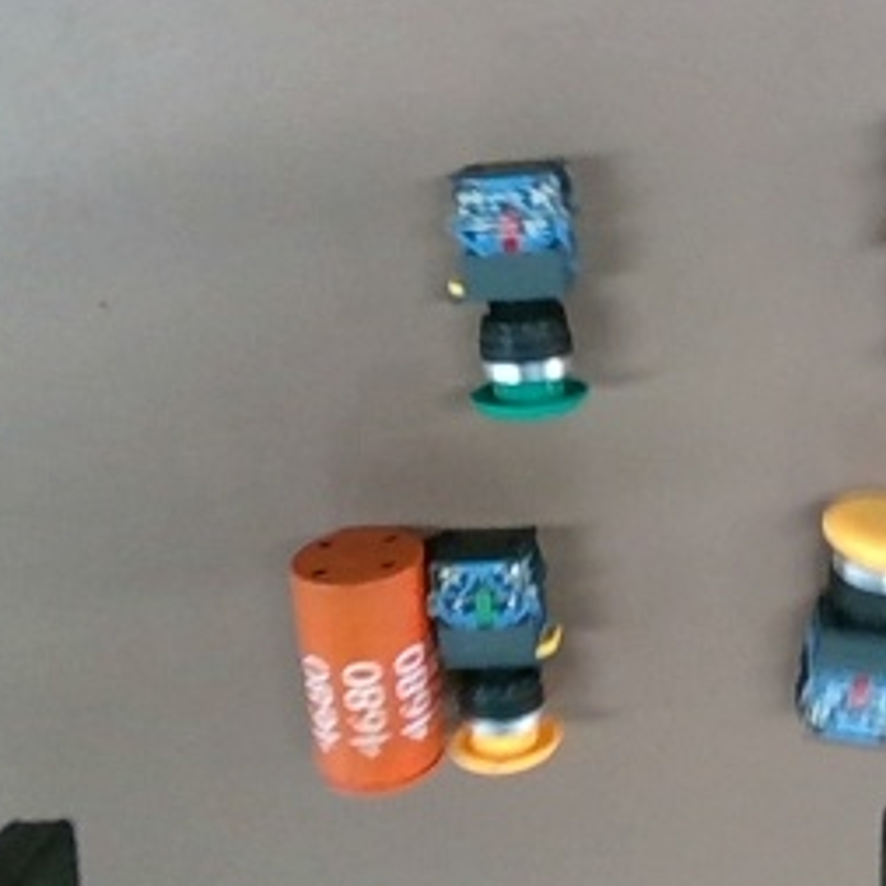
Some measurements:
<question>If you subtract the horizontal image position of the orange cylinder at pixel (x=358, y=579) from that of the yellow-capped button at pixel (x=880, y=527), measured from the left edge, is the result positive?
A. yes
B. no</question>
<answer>A</answer>
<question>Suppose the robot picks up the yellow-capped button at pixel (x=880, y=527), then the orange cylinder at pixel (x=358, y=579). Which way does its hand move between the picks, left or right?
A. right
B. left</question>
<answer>B</answer>
